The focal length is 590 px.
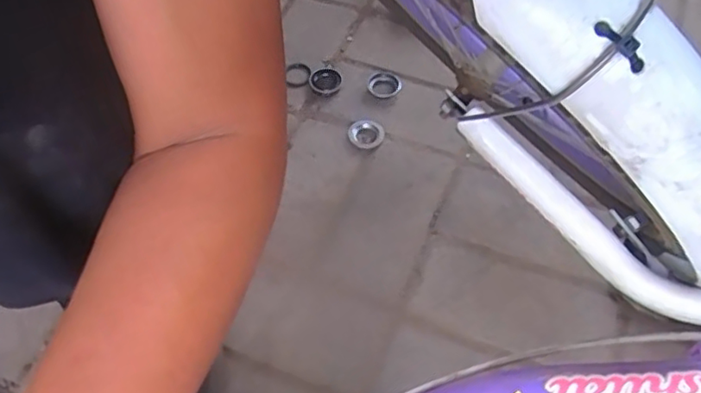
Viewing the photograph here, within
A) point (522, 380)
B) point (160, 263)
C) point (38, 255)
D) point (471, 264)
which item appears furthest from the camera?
point (471, 264)

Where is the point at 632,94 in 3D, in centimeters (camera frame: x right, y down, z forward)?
(11.1, -4.0, 23.3)

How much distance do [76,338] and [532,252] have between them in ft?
1.579

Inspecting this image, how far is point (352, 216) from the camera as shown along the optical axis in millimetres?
637

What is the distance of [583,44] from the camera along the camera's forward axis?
0.754 ft

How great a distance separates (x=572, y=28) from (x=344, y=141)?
47.4 cm

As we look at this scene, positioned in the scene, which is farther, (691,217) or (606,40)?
(691,217)

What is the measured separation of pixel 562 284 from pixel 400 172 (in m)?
0.208

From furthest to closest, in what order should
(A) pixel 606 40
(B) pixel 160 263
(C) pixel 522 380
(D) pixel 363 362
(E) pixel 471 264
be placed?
1. (E) pixel 471 264
2. (D) pixel 363 362
3. (C) pixel 522 380
4. (B) pixel 160 263
5. (A) pixel 606 40

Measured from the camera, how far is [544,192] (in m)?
0.394

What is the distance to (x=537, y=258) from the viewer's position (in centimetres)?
61.6

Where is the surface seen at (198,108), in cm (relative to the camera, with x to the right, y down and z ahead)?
(-7.0, -4.1, 27.3)

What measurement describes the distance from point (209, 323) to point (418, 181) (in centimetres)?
42.2

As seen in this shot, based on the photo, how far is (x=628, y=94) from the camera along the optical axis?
233mm

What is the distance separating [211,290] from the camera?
27.0cm

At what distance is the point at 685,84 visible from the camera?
0.236 metres

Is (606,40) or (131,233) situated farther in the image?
(131,233)

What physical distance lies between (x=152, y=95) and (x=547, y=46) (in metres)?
0.169

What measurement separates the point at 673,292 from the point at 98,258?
1.088ft

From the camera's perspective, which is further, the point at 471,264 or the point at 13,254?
the point at 471,264

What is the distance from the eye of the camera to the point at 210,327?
10.62 inches

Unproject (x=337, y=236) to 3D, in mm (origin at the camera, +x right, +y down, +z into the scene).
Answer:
(-14, 42, 620)

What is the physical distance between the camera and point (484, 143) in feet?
1.355
